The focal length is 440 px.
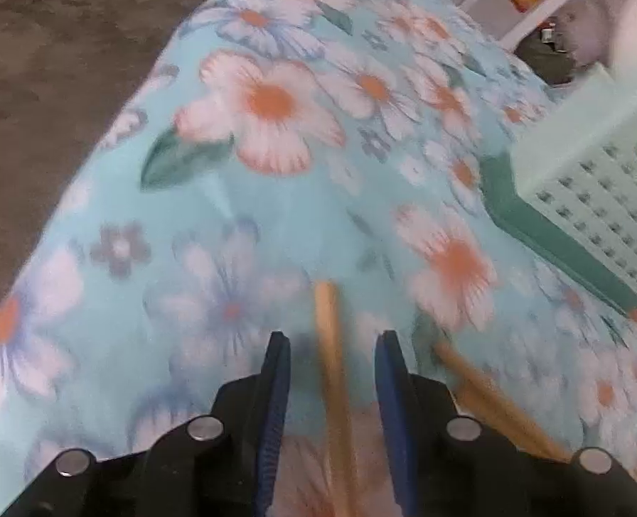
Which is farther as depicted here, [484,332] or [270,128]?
[484,332]

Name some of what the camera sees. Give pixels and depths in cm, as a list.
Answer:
- light blue floral cloth (269, 162): 14.7 cm
- wooden chopstick (335, 404): 12.0 cm

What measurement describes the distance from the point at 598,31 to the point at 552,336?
6.775 ft

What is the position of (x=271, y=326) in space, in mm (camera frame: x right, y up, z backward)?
(-14, -20, -126)

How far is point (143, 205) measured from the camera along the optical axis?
125 millimetres

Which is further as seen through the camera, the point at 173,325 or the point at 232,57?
the point at 232,57

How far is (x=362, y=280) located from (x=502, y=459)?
0.287 ft

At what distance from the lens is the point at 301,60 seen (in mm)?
186

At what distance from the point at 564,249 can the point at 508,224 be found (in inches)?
1.94

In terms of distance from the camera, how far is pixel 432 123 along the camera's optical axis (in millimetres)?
230

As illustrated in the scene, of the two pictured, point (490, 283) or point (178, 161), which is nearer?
point (178, 161)

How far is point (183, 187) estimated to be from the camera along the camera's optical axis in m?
0.132

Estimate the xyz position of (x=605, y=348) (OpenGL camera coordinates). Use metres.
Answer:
(0.179, -0.058, -0.228)

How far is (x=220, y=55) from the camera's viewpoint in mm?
166

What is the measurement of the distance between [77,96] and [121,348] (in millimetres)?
732

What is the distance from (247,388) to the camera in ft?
0.314

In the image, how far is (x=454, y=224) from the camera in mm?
197

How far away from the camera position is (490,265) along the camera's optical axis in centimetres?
20.3
